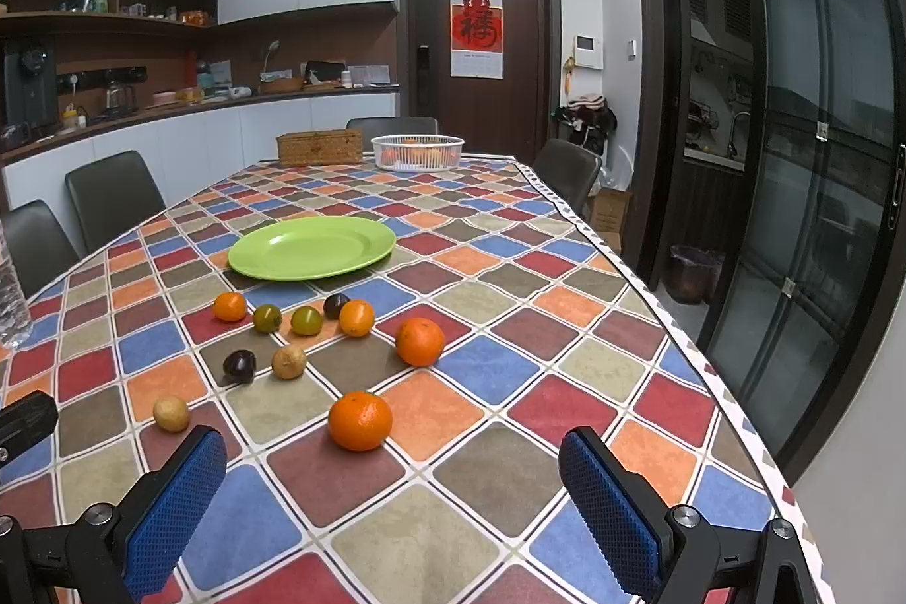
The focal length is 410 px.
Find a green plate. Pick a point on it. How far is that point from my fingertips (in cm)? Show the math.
Where the fingertips would meet: at (396, 419), depth: about 12.9 cm
Green plate: at (315, 247), depth: about 54.5 cm
Forward = object depth - fingertip depth = 54.5 - 12.9 = 41.6 cm
Right of the fingertips: about -10.8 cm
Down from the fingertips: about -11.8 cm
Straight-line distance = sqrt(forward^2 + right^2 + down^2) = sqrt(41.6^2 + (-10.8)^2 + (-11.8)^2) = 44.6 cm
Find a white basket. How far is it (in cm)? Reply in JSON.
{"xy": [395, 151], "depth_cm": 100.5}
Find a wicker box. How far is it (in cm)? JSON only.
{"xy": [329, 145], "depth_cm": 111.5}
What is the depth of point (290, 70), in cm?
211.5
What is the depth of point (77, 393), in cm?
28.0
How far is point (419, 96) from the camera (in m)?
2.330
